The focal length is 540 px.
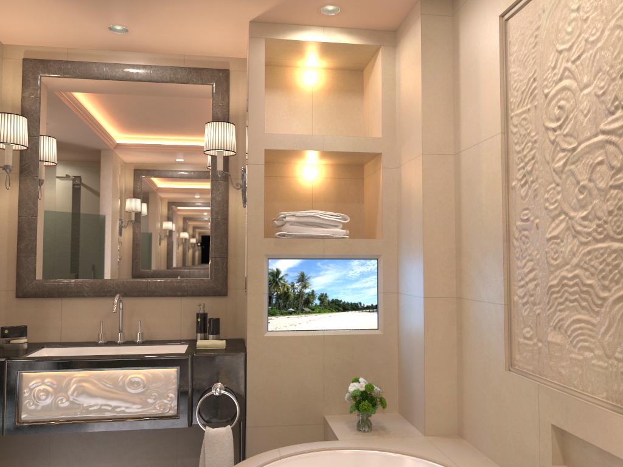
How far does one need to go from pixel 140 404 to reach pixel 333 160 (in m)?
1.58

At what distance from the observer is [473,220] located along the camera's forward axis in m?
2.23

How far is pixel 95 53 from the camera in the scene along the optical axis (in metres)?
3.06

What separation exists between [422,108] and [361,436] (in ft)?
4.83

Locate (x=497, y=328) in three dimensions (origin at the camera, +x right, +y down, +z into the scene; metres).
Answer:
(0.70, 0.36, 2.03)

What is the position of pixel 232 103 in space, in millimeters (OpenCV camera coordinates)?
(-466, -762, 3163)

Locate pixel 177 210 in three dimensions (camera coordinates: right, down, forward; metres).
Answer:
(-0.76, -0.13, 3.06)

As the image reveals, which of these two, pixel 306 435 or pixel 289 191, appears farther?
pixel 289 191

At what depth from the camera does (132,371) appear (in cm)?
251

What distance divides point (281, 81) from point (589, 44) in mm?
1841

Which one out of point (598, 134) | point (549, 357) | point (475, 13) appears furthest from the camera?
point (475, 13)

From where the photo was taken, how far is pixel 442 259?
2.40 metres

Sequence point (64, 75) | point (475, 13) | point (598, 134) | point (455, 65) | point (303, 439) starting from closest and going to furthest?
point (598, 134) < point (475, 13) < point (455, 65) < point (303, 439) < point (64, 75)

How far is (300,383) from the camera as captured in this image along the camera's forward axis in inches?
104

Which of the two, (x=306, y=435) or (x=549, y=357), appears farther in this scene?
(x=306, y=435)

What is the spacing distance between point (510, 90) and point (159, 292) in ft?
6.78

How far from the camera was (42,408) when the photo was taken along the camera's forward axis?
2.44 metres

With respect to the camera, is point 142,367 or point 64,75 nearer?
point 142,367

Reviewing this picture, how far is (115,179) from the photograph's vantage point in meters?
3.02

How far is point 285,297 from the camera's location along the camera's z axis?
105 inches

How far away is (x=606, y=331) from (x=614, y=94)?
64cm

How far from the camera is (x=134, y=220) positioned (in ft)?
9.93

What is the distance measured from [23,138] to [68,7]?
68cm
